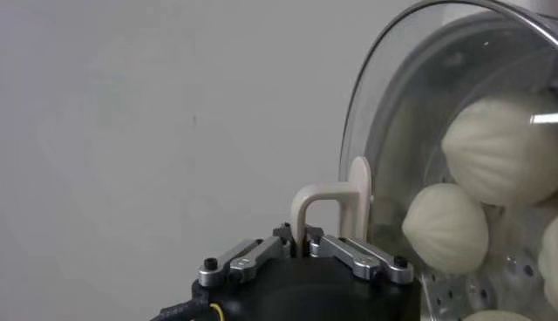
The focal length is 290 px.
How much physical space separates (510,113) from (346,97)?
32.0cm

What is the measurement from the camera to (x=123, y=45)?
0.474 m

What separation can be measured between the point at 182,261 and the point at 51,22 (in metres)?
0.456

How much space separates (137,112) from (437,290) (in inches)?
19.47

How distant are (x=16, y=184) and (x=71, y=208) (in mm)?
104

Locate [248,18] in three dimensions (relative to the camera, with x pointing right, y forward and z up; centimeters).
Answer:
(-5.5, 46.7, 23.6)

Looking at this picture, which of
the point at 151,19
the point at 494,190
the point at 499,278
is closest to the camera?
the point at 494,190

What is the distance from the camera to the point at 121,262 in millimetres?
498

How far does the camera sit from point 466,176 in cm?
19.2

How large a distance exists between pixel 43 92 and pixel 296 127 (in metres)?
0.433

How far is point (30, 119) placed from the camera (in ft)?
1.588

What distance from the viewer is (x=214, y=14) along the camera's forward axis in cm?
46.3

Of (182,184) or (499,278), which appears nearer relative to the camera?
(499,278)

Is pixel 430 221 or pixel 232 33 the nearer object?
pixel 430 221

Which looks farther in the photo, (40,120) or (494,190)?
(40,120)

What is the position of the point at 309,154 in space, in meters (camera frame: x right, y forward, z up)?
(0.048, 0.488, 0.014)

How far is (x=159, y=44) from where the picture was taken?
46.9cm

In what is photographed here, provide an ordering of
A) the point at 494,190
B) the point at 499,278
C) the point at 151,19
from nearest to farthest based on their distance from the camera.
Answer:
1. the point at 494,190
2. the point at 499,278
3. the point at 151,19

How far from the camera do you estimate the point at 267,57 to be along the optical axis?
474mm

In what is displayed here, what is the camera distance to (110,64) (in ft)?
1.563

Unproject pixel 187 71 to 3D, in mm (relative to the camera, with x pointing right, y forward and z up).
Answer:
(-157, 472, 151)

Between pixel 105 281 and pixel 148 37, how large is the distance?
427mm

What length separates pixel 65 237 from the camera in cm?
49.6
